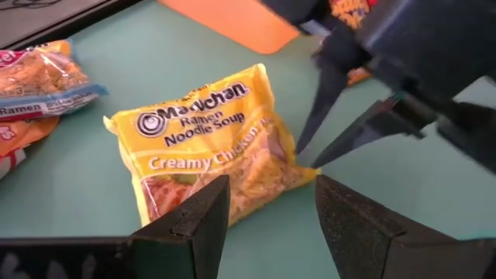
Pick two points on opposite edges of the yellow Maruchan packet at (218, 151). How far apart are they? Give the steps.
Actual size ≈ 12.6 cm
Opposite edges: (132, 184), (285, 127)
Size in the image = √((285 − 132)² + (184 − 127)²) = 163 px
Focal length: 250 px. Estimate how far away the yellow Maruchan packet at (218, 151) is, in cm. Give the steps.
Depth = focal length × actual size / size in the image = 250 × 12.6 / 163 = 19.3 cm
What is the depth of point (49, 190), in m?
0.21
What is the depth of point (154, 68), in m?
0.31
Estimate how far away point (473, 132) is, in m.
0.14
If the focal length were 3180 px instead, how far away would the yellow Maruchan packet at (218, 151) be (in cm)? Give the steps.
Depth = focal length × actual size / size in the image = 3180 × 12.6 / 163 = 245.8 cm
